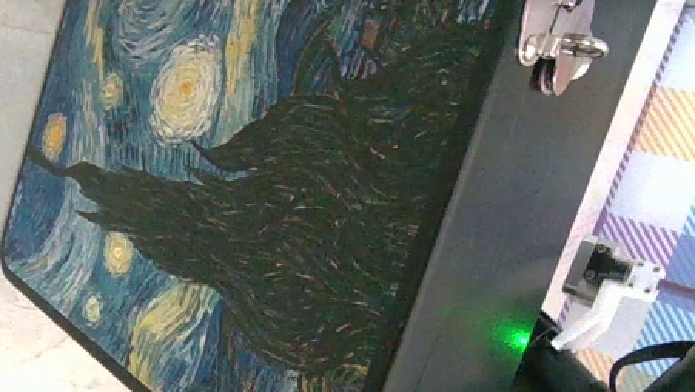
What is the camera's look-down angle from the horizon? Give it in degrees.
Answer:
38
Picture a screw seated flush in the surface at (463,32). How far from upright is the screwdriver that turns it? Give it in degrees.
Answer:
88
